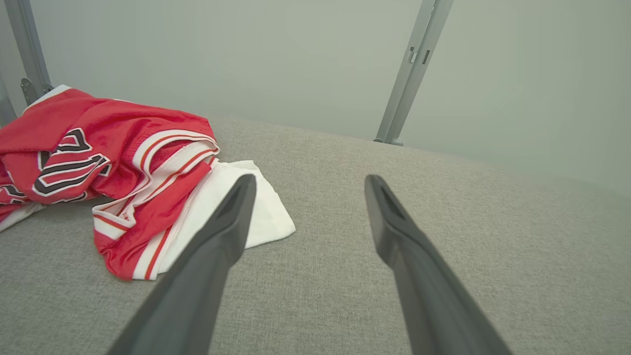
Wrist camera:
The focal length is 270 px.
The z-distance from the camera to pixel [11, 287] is 6.5 inches.
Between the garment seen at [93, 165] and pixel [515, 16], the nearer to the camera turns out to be the garment seen at [93, 165].
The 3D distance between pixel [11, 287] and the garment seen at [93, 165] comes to 4.0 inches.
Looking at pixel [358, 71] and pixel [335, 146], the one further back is pixel [358, 71].
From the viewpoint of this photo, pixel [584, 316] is 9.6 inches away.
